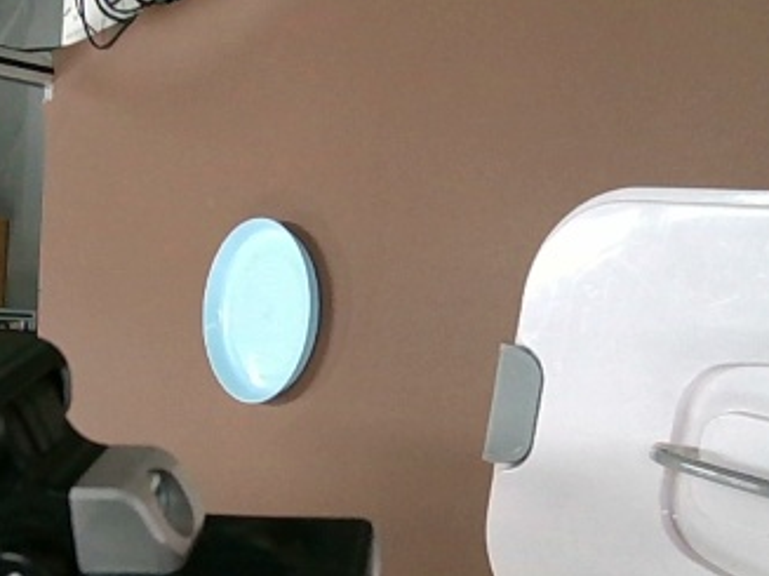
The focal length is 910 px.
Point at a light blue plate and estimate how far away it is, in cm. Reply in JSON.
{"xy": [259, 318], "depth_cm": 92.5}
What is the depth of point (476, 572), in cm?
70.5
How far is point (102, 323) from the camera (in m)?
1.225
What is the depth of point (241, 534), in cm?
13.0
